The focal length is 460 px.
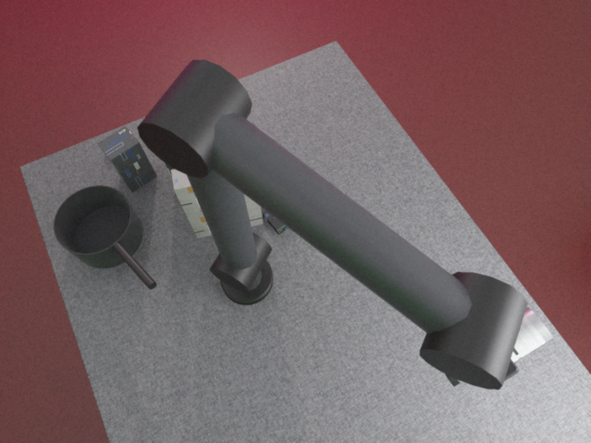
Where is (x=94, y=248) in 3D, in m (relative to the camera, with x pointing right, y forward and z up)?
(-0.562, 1.296, -0.075)

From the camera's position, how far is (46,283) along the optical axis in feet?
6.72

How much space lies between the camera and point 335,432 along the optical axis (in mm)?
1103

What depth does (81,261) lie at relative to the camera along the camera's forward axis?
1.26 m

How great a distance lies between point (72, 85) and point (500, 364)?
260.6 centimetres

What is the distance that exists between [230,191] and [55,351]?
1.59 metres

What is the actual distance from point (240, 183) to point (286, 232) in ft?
2.38

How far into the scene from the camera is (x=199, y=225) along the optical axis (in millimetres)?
1245

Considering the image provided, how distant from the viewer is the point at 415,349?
1184 millimetres

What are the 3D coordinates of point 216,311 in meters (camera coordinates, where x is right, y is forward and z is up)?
(-0.209, 1.225, -0.239)

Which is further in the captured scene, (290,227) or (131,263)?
(131,263)

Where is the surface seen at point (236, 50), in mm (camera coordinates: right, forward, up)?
(-336, 2627, 967)

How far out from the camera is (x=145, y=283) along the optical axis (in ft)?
3.65

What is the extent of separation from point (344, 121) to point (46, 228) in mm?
945

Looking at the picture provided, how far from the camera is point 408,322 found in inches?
47.78

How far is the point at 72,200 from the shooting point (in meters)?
1.25

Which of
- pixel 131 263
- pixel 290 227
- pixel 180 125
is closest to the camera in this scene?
pixel 180 125

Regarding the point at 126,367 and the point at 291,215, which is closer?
the point at 291,215

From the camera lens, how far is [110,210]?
1.35 m

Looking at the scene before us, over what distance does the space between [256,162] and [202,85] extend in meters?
0.12

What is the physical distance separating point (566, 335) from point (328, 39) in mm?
1932

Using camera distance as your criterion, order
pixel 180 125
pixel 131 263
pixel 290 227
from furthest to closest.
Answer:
pixel 131 263
pixel 290 227
pixel 180 125
